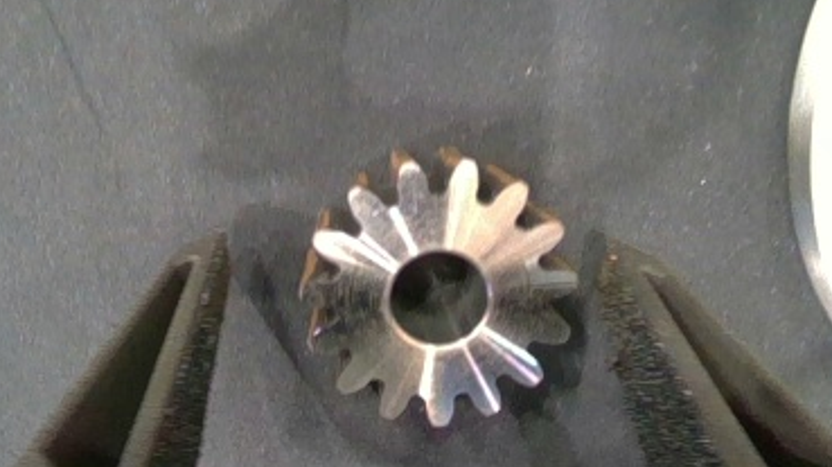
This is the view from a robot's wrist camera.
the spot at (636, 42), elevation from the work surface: 0 millimeters
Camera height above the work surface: 131 millimeters
